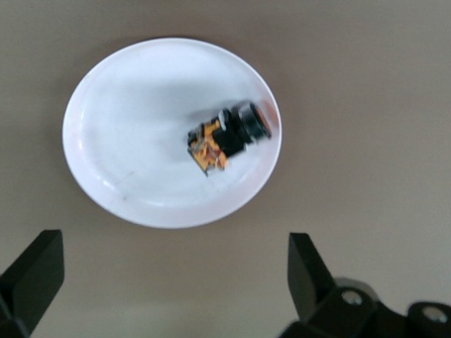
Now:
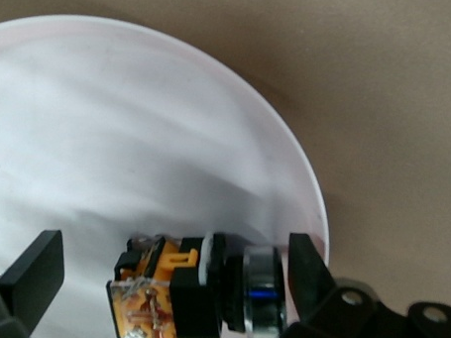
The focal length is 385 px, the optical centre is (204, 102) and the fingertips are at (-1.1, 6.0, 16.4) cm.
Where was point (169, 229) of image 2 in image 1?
[203, 119]
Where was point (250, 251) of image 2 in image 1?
[240, 110]
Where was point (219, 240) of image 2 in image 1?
[226, 112]
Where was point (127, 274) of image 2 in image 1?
[194, 143]
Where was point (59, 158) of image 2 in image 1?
[140, 112]
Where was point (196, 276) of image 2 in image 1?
[221, 128]
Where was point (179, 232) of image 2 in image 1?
[208, 117]
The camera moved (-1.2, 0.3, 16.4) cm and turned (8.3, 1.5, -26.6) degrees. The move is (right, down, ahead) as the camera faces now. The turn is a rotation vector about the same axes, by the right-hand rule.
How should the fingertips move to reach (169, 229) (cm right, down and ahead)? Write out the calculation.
Same point in image 1: (203, 119)
Lens distortion: small
Corrected for the turn = (203, 119) rotated by (-8.3, -1.5, 26.6) degrees = (173, 169)
Parallax in y = 169 - 229 = -60 px
Pixels from centre = 169 - 102 = 67 px
Depth = (focal length · move down - pixels from centre · move ahead) / parallax = (385 · 0.3 - 67 · 16.4) / (-60) = (115.5 - 1098.8) / (-60) = -983.3 / (-60) = 16.4 cm
Right of the camera = (x - centre x) · depth / focal length = (169 - 204) · 16.4 / 385 = -1.5 cm
Down from the camera = (y - centre y) · depth / focal length = (229 - 102) · 16.4 / 385 = 5.4 cm
From the fingertips = (right, down, depth) - fingertips = (-1.5, 5.4, 16.4) - (-1.1, 6.0, 16.4) = (-0.4, -0.6, 0.0) cm
Between the fingers? yes
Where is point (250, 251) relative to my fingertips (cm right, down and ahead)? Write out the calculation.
Same point in image 1: (240, 110)
Lens distortion: small
Corrected for the turn = (240, 110) rotated by (-8.3, -1.5, 26.6) degrees = (210, 178)
Parallax in y = 178 - 251 = -73 px
Pixels from centre = 178 - 102 = 76 px
Depth = (focal length · move down - pixels from centre · move ahead) / parallax = (385 · 0.3 - 76 · 16.4) / (-73) = (115.5 - 1246.4) / (-73) = -1130.9 / (-73) = 15.5 cm
Right of the camera = (x - centre x) · depth / focal length = (250 - 204) · 15.5 / 385 = 1.9 cm
Down from the camera = (y - centre y) · depth / focal length = (251 - 102) · 15.5 / 385 = 6.0 cm
From the fingertips = (right, down, depth) - fingertips = (1.9, 6.0, 15.5) - (-1.1, 6.0, 16.4) = (3.0, 0.0, -0.9) cm
Between the fingers? maybe
